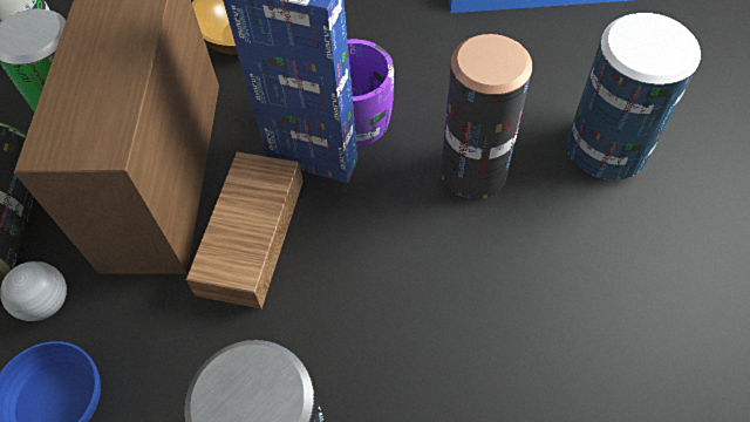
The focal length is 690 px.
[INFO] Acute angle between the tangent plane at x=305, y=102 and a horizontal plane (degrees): 90
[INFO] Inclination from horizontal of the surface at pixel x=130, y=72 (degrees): 0
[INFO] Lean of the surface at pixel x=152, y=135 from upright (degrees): 0
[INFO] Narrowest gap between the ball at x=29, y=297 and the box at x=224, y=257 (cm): 9
